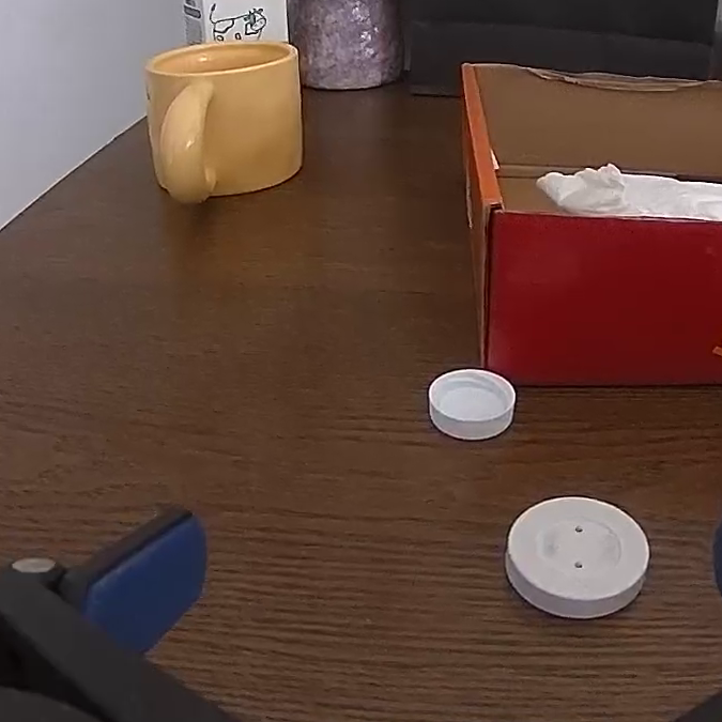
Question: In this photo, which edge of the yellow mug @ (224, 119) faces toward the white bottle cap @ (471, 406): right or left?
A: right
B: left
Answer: A

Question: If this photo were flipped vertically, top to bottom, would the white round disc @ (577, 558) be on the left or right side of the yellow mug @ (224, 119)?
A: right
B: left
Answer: A

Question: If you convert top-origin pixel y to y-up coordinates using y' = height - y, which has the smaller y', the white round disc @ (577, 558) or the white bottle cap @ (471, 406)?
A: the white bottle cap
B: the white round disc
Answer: B

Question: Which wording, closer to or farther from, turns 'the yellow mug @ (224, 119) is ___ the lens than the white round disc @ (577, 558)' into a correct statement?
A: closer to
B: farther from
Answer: B

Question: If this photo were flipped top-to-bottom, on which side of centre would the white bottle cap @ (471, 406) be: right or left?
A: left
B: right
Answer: B

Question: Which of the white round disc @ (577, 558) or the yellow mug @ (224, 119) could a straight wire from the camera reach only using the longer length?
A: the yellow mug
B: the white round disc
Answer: A

